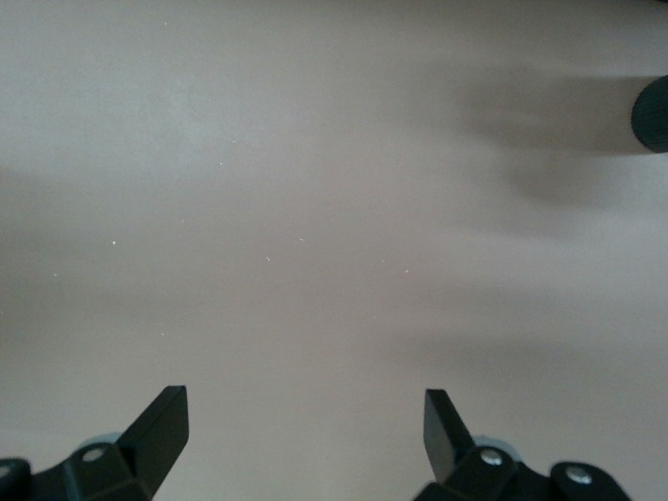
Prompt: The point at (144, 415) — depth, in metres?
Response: Close to 0.124 metres.

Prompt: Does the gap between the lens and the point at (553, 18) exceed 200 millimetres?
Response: yep

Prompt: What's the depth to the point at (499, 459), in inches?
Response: Around 4.0 inches.

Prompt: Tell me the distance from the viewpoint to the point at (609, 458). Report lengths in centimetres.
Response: Close to 59.2 centimetres.

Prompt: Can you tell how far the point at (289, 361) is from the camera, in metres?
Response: Looks like 0.587 metres.

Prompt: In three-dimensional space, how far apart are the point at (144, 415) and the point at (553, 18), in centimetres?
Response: approx 60.8 centimetres

